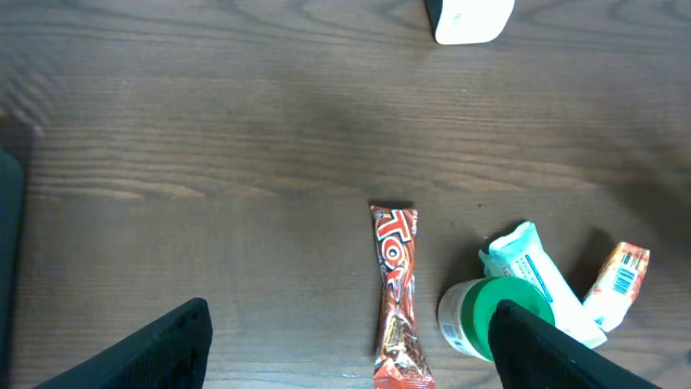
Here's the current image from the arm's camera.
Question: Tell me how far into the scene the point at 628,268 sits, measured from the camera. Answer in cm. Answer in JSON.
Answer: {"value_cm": 32.6}

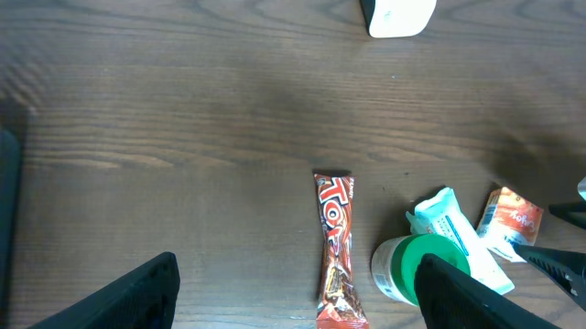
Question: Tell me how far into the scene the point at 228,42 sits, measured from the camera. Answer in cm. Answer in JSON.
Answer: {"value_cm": 41.5}

